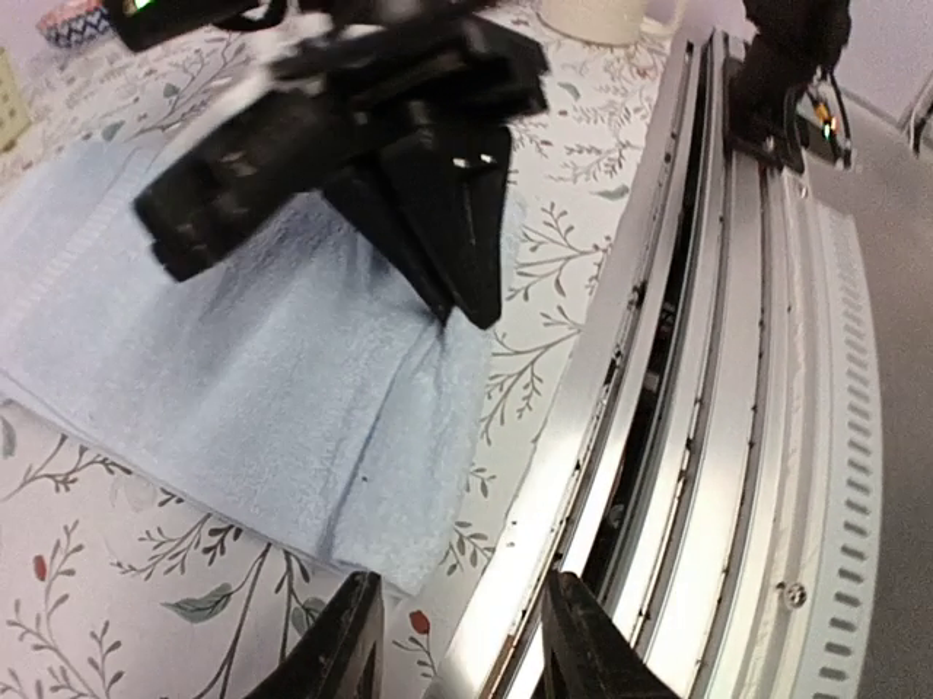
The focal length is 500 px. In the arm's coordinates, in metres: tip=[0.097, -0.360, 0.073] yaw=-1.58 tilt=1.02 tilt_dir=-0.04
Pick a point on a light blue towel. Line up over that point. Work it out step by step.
Light blue towel: pixel (286, 386)
Where the gripper would land: (457, 607)
Offset right in the image ~ -0.068 m
Offset up in the image ~ 0.081 m
Image right, in the arm's axes = (cos(yaw), sin(yaw)) = (cos(-1.58), sin(-1.58)) = (-0.009, -1.000)
Image up, in the arm's axes = (-sin(yaw), cos(yaw)) = (1.000, -0.009)
Move = offset right * image right + offset up * image up = -0.068 * (-0.009, -1.000) + 0.081 * (1.000, -0.009) = (0.082, 0.067) m
New position = tip + move = (0.097, -0.360) + (0.082, 0.067) = (0.179, -0.293) m
Length of the move = sqrt(0.082**2 + 0.067**2) = 0.106 m
Lined up before moving (within 0.02 m)? 0.106 >= 0.02, so no
